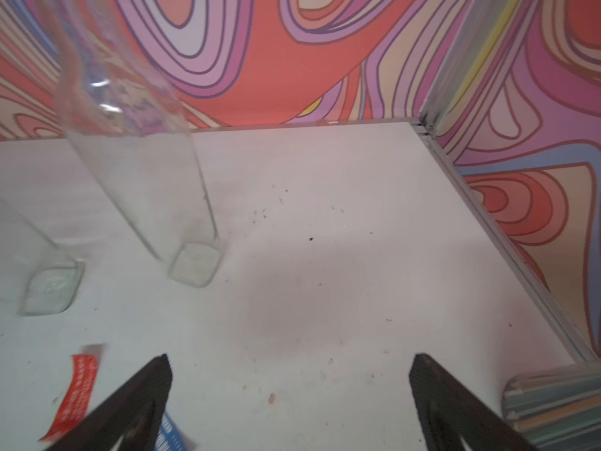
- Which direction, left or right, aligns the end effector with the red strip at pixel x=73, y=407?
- left
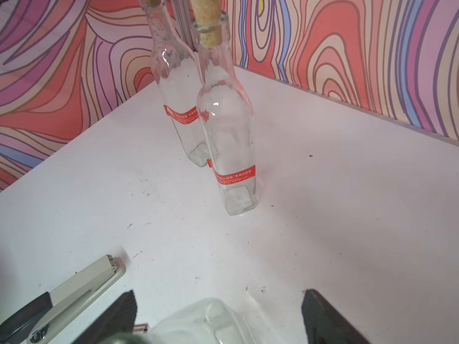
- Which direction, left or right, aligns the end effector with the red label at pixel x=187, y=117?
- left
